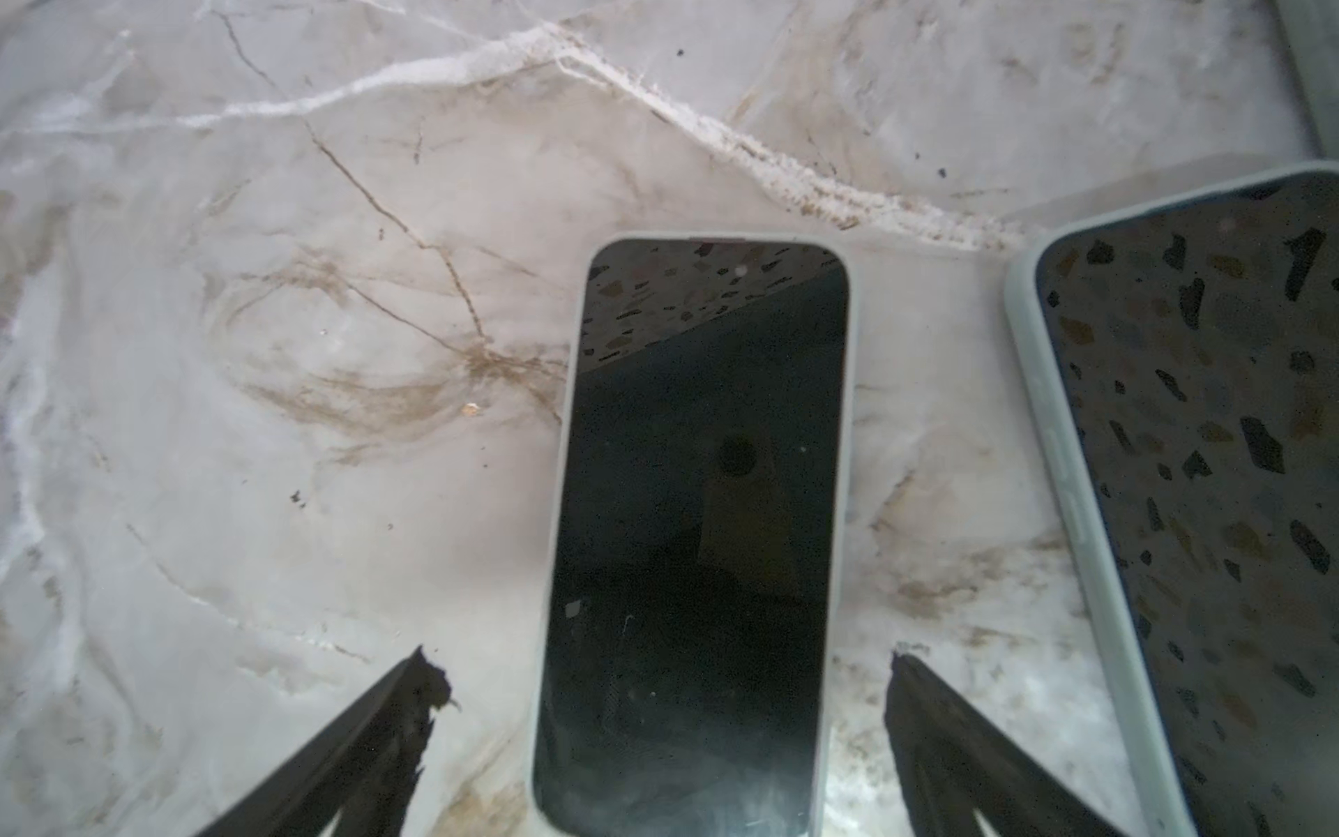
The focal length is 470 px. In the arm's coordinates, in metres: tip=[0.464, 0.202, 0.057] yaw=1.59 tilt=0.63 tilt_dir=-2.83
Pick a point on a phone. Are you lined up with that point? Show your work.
Phone: pixel (708, 396)
Spot straight below the gripper: (676, 638)
Error right in the image: about 0.009 m
Error up in the image: about 0.059 m
Image right, in the arm's axes = (cos(yaw), sin(yaw)) = (cos(1.59), sin(1.59)) = (-0.019, 1.000)
Image up, in the arm's axes = (-sin(yaw), cos(yaw)) = (-1.000, -0.019)
Move = error right * image right + error up * image up = 0.009 * (-0.019, 1.000) + 0.059 * (-1.000, -0.019) = (-0.059, 0.008) m
New position = tip + move = (0.464, 0.202) + (-0.059, 0.008) = (0.405, 0.210) m
Length of the move = sqrt((-0.059)^2 + 0.008^2) = 0.060 m
Lined up (within 0.02 m)? 0.060 >= 0.02, so no
